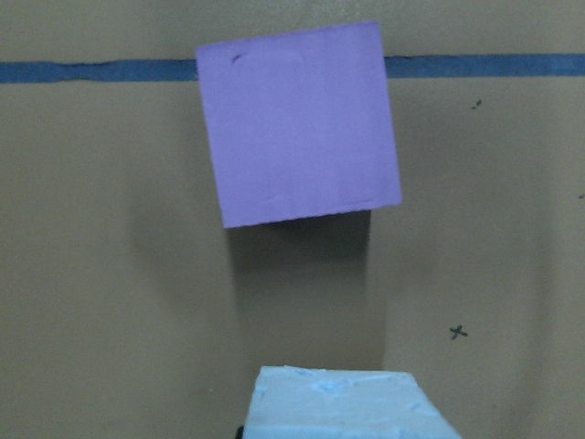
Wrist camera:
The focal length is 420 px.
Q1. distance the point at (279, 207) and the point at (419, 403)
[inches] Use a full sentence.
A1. The direct distance between the point at (279, 207) and the point at (419, 403) works out to 3.1 inches.

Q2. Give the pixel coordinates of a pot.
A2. I'd need a view that shows the pot, and this one doesn't.

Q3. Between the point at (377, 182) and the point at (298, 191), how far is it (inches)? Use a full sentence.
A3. The segment joining the point at (298, 191) and the point at (377, 182) has a length of 1.0 inches.

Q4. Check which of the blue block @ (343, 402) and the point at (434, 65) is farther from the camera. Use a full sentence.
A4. Out of the blue block @ (343, 402) and the point at (434, 65), the one further from the camera is the point at (434, 65).

